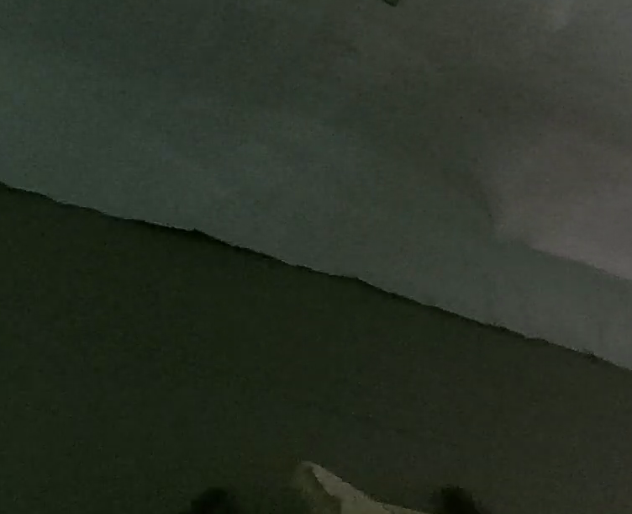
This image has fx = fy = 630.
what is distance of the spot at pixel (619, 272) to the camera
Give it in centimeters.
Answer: around 29.3 centimeters
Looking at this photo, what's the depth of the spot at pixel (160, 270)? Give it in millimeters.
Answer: around 214 millimeters
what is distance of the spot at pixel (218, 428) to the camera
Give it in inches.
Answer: around 7.0 inches
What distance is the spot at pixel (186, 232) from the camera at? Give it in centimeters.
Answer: around 23.0 centimeters
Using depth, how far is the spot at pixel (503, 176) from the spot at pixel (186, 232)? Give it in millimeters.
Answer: around 135 millimeters
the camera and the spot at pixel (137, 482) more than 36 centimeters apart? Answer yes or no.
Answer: no
